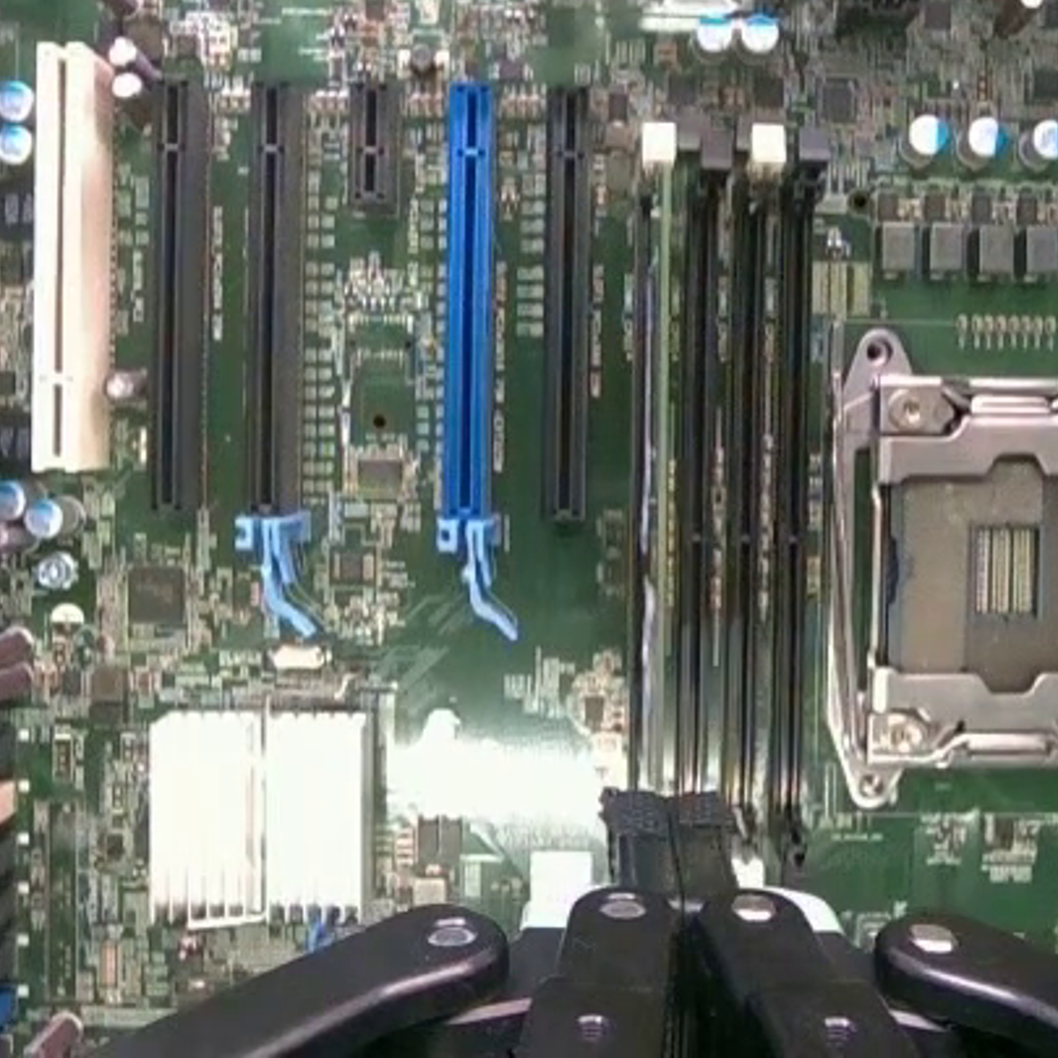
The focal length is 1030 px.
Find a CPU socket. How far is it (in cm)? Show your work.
Location: (1009, 620)
Edges: (1016, 380), (1016, 766)
Apparent size = 766 − 380 = 386 px
Actual size ≈ 8.4 cm
Depth = focal length × actual size / apparent size = 1030 × 8.4 / 386 = 22.4 cm
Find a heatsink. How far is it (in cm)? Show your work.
Location: (259, 798)
Edges: (150, 818), (369, 818)
Apparent size = 369 − 150 = 219 px
Actual size ≈ 4.6 cm
Depth = focal length × actual size / apparent size = 1030 × 4.6 / 219 = 21.6 cm
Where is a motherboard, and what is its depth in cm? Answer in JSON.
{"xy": [753, 340], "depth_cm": 22.3}
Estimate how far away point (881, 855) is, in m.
0.227
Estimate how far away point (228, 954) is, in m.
0.223
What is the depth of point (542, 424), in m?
0.223
